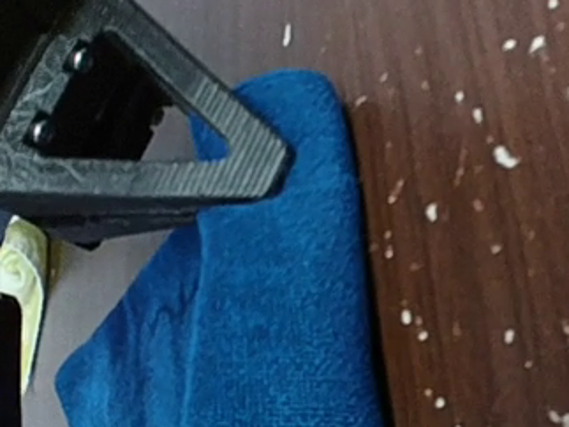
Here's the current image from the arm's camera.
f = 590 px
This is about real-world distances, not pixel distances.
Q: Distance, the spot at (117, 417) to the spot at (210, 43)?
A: 169 mm
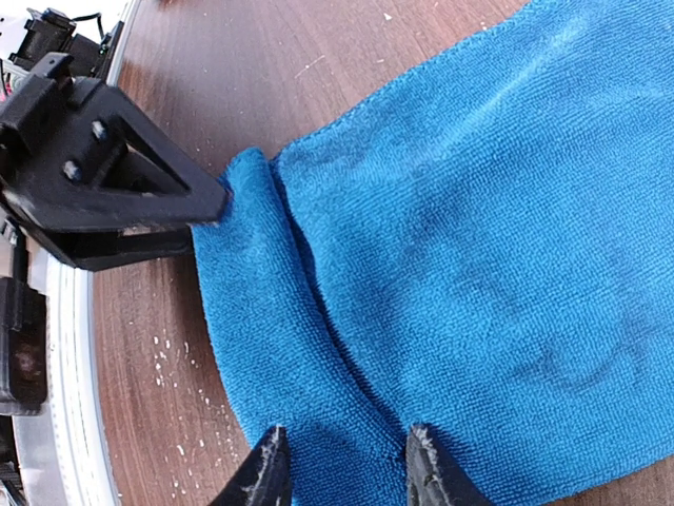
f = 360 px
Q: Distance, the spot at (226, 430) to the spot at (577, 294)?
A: 144 mm
